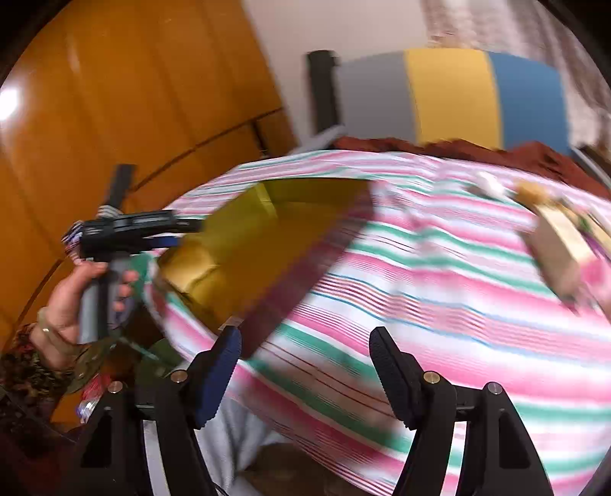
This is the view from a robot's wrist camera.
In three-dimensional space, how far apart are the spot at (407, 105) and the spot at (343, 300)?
The distance is about 981 millimetres.

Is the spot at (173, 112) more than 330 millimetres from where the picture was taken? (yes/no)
Yes.

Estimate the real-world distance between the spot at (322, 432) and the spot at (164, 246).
Estimated: 332 millimetres.

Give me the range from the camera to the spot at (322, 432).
The camera is 155 millimetres from the spot at (322, 432).

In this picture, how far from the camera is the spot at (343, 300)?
Roughly 235 millimetres from the viewpoint.

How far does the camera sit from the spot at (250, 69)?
1012 millimetres from the camera.

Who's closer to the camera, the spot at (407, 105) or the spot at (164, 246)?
The spot at (164, 246).

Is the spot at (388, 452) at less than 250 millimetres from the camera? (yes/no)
Yes.

